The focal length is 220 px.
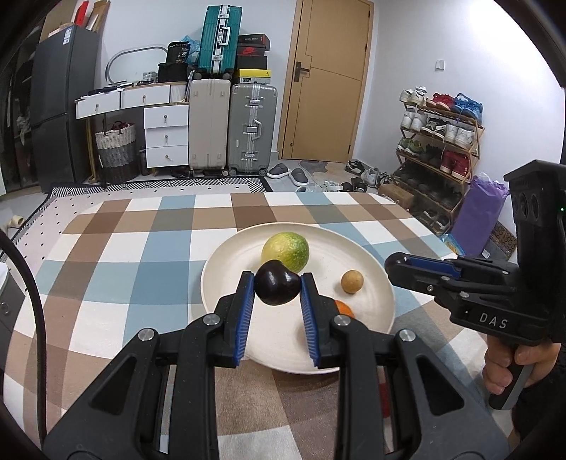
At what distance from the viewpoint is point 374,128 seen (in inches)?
80.86

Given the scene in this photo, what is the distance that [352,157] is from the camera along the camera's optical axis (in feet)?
8.109

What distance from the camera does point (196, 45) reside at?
116.3cm

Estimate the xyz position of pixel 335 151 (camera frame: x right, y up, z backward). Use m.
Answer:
(0.682, 0.813, -2.378)

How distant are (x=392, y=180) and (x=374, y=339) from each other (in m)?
1.854

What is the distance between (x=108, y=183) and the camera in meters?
1.360

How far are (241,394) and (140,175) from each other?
1.862m

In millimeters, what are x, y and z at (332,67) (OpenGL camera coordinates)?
(580, 1612, -1806)

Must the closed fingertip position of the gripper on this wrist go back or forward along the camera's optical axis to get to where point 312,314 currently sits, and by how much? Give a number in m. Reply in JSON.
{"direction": "back", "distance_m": 0.045}

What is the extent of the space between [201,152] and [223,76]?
60.9cm

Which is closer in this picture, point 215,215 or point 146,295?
point 146,295

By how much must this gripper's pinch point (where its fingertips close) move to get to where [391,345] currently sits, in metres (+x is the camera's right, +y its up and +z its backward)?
(0.045, -0.014, 0.064)

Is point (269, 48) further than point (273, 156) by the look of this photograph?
No

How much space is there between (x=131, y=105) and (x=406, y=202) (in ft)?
6.982

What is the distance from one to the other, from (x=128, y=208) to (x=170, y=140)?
134.0 cm

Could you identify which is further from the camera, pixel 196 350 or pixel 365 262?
pixel 365 262

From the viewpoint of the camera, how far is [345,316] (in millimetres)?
80

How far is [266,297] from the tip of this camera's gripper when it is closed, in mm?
20

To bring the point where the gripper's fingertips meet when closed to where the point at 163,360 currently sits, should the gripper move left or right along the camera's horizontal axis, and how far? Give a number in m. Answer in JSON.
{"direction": "left", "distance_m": 0.043}

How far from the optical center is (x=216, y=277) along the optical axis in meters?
0.209

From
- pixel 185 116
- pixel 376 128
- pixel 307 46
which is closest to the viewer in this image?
pixel 185 116

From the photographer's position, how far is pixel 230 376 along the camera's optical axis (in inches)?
5.43

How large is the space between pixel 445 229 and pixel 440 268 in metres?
1.430

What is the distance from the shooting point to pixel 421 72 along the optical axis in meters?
1.277

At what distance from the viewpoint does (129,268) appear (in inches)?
8.40

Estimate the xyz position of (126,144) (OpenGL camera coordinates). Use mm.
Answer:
(-1141, 584, -1287)

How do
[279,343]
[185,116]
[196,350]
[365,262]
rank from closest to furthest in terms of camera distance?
1. [196,350]
2. [279,343]
3. [365,262]
4. [185,116]
